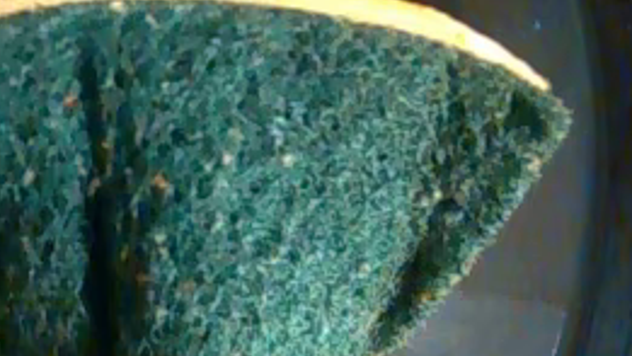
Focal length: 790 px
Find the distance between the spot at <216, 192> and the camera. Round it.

Its depth is about 0.07 m.

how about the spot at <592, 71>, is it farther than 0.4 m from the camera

No

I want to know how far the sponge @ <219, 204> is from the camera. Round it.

About 0.07 m.

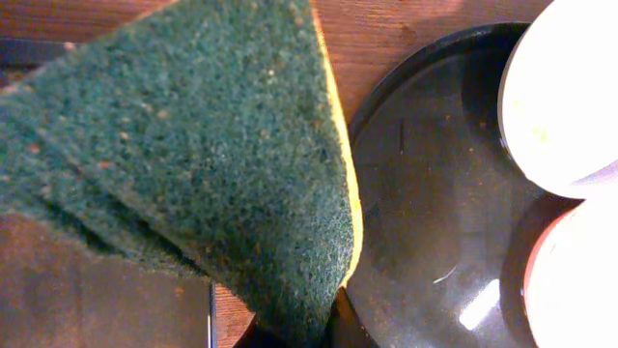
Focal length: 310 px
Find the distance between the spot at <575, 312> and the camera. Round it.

Its depth is about 0.31 m.

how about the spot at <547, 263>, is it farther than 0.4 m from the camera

No

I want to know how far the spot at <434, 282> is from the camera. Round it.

About 0.29 m.

